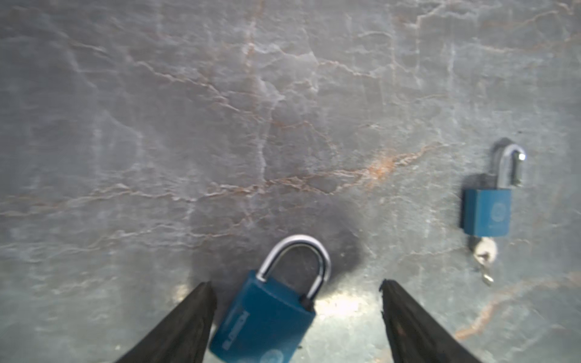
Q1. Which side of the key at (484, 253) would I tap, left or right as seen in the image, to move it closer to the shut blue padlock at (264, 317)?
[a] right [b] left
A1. [a]

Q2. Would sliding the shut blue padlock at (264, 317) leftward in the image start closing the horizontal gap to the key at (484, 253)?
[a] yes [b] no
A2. [b]

